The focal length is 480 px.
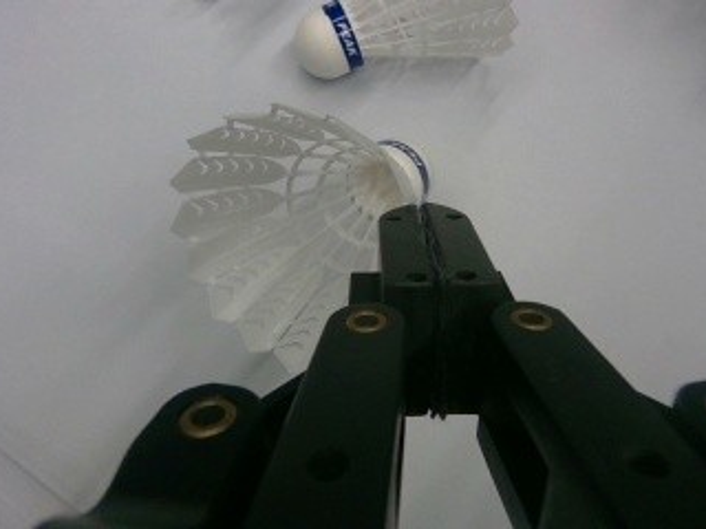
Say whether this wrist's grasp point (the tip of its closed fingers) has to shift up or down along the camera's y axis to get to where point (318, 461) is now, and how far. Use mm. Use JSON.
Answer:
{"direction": "down", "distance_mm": 20}

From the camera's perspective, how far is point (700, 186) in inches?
8.26

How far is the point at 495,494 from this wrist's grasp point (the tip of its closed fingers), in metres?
0.101

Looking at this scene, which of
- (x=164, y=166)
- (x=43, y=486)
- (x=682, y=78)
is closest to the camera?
(x=43, y=486)

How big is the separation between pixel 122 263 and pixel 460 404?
13.5cm

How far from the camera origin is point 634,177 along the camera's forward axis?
0.207 metres

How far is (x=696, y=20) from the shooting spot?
23.7cm

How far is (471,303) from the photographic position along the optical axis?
84 millimetres

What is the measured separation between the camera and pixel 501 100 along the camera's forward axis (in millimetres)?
210

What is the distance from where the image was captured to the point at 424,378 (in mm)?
87

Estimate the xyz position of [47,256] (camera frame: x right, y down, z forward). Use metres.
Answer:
(-0.104, -0.003, 0.171)

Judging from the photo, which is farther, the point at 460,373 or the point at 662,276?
the point at 662,276

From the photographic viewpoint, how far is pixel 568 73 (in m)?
0.218

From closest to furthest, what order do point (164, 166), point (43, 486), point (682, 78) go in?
point (43, 486) → point (164, 166) → point (682, 78)

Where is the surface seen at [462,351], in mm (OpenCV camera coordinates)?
(20, 16, 85)

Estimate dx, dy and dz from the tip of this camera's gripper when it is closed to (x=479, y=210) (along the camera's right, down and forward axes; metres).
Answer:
(0.035, -0.024, 0.083)

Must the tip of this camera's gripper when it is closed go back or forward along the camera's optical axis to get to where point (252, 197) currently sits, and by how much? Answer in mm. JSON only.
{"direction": "forward", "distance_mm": 37}

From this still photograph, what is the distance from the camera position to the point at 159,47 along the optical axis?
0.198 meters

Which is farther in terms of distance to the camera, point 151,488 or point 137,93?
point 137,93

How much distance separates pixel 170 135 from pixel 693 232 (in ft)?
0.738

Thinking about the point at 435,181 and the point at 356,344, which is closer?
the point at 356,344

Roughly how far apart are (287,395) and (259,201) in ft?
0.284

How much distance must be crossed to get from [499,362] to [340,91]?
15.8 cm

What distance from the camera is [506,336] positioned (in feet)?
0.239

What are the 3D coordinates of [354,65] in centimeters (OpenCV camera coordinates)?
(0.1, -7.8, 18.8)

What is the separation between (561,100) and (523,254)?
0.080 metres

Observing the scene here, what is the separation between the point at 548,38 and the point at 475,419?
180mm
